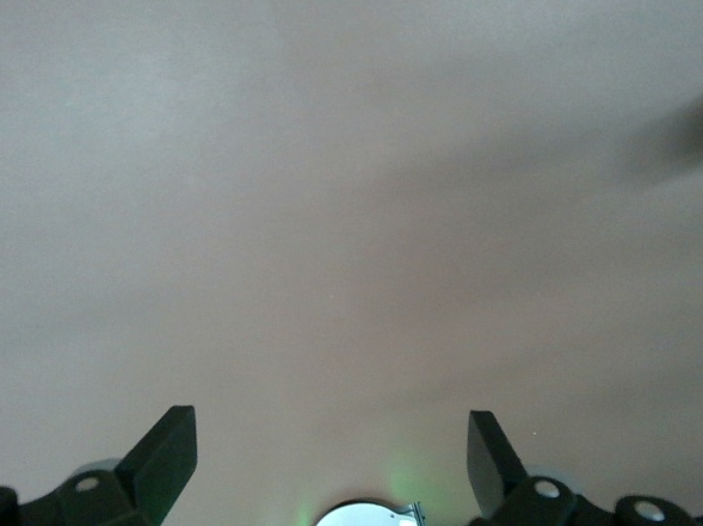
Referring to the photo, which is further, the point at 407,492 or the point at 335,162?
the point at 407,492

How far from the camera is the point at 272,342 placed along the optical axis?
60.1 centimetres

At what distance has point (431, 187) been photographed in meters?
0.542

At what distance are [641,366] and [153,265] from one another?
686 millimetres

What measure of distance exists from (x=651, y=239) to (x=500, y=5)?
35.4cm

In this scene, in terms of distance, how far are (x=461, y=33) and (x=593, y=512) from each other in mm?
488

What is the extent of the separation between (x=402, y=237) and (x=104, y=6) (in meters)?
0.391

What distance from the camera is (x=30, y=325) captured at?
0.565 m

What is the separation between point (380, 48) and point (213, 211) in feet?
0.843

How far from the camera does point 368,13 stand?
1.540 feet

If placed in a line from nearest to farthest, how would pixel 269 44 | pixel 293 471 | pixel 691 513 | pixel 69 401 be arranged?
pixel 269 44 → pixel 69 401 → pixel 293 471 → pixel 691 513

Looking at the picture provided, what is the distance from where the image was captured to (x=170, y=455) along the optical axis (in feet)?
0.431

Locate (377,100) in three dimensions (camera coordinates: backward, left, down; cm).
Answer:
(-50.1, -2.9, -17.7)

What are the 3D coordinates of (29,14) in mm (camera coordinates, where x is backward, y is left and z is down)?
(-449, 311, -240)

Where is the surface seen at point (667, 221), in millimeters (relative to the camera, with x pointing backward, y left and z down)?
(-583, -409, -54)

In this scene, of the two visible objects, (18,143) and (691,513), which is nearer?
(18,143)

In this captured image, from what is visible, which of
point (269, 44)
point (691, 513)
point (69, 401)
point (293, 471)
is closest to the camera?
point (269, 44)

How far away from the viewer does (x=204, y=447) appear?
0.653m

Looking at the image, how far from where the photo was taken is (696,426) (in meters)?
0.716

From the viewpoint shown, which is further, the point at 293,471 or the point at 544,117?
the point at 293,471

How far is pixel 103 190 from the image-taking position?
0.514m

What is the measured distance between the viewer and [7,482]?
64.8 centimetres

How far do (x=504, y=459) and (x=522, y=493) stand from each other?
15mm
